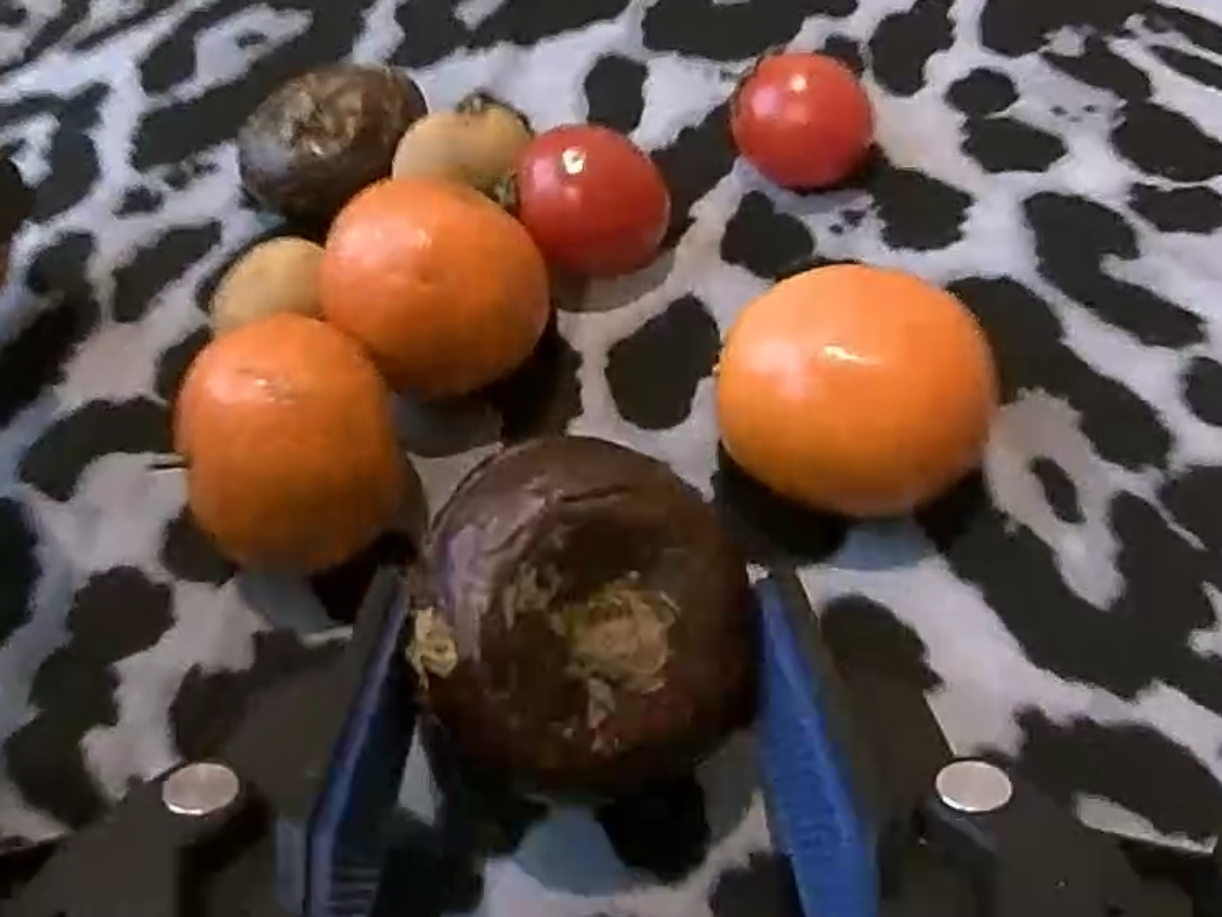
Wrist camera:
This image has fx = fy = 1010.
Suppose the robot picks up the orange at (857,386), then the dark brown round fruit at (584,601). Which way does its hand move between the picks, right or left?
Left
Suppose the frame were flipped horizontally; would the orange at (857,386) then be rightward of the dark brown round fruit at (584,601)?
No
